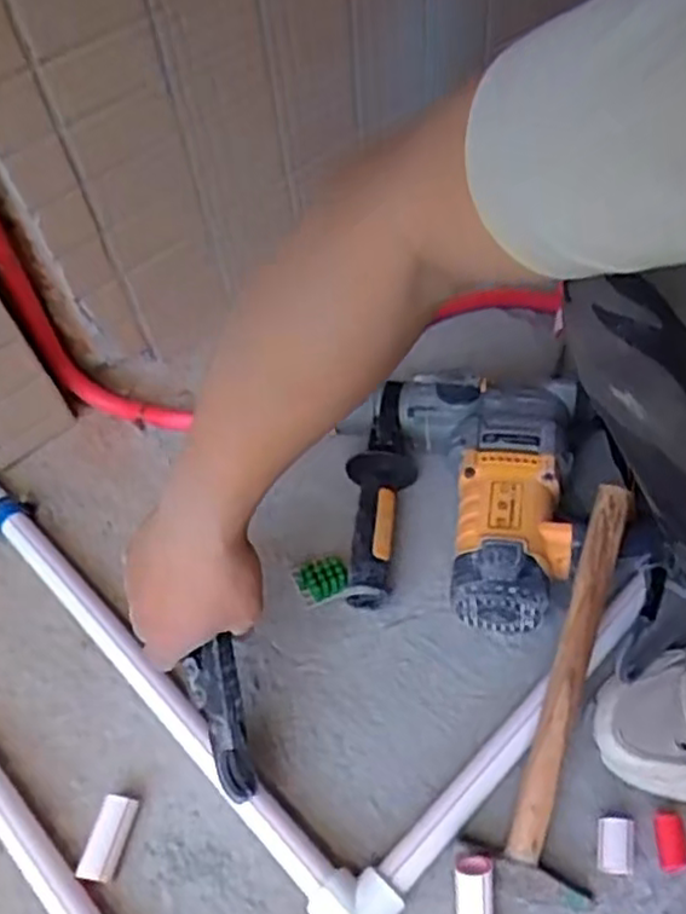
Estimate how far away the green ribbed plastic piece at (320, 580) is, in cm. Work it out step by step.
Edges: (293, 579), (348, 579)
Real span across the line of sight ≈ 5.0 cm
Apparent span = 348 − 293 = 55 px
Focal length ≈ 800 px
Distance from the camera = focal length × real span / apparent span = 800 × 5.0 / 55 = 72.7 cm
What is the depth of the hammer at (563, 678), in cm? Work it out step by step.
Edges: (599, 487), (555, 912)
Real span across the line of sight ≈ 33.2 cm
Apparent span = √((599 − 555)² + (912 − 487)²) = 427 px
Distance from the camera = focal length × real span / apparent span = 800 × 33.2 / 427 = 62.2 cm
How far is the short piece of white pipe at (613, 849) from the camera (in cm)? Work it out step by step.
Edges: (615, 816), (615, 875)
Real span across the line of sight ≈ 4.4 cm
Apparent span = 875 − 816 = 59 px
Distance from the camera = focal length × real span / apparent span = 800 × 4.4 / 59 = 59.7 cm
